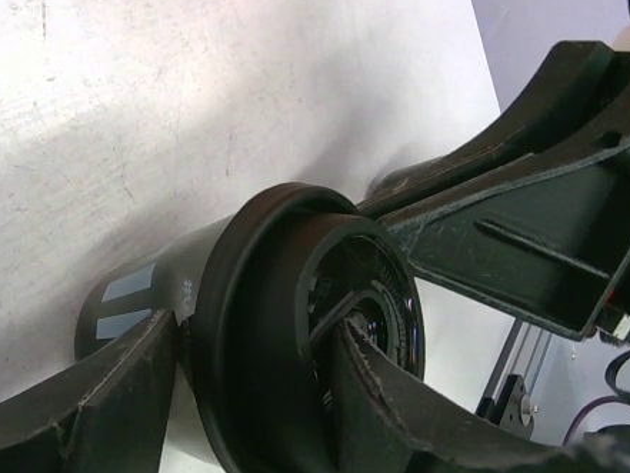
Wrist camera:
Taking depth into account, what's the distance between the surface at (300, 110) and the surface at (416, 417) (millimeters)? Digits only. 251
Could you estimate how far the surface at (352, 332) is from the camera (millimeters)? Digits only. 127
How far off is the surface at (417, 112) from whoever took this picture (millimeters)? Digits only. 424
Need to know the nearer one: the surface at (497, 429) or the surface at (300, 110). surface at (497, 429)
the depth at the surface at (222, 233) (millimeters)? Digits only. 140
In this image, is the surface at (56, 399) over 200 mm away from the camera? No.
